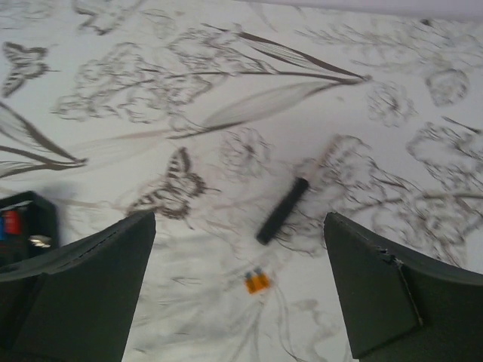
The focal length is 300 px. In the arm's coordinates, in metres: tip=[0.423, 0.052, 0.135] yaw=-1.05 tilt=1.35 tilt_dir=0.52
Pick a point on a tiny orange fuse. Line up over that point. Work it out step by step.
Tiny orange fuse: pixel (257, 282)
Where the gripper would land: (237, 267)
Offset right in the image: about 0.017 m
Offset up in the image: about -0.012 m
Image right, in the arm's axes = (cos(yaw), sin(yaw)) = (cos(-1.05), sin(-1.05)) = (0.498, -0.867)
Image up, in the arm's axes = (-sin(yaw), cos(yaw)) = (0.867, 0.498)
Move = offset right * image right + offset up * image up = 0.017 * (0.498, -0.867) + (-0.012) * (0.867, 0.498) = (-0.002, -0.021) m
New position = tip + move = (0.423, 0.052) + (-0.002, -0.021) = (0.421, 0.031) m
Distance to move = sqrt((-0.002)^2 + (-0.021)^2) = 0.021 m
Already lined up (within 0.02 m)? 0.021 >= 0.02, so no
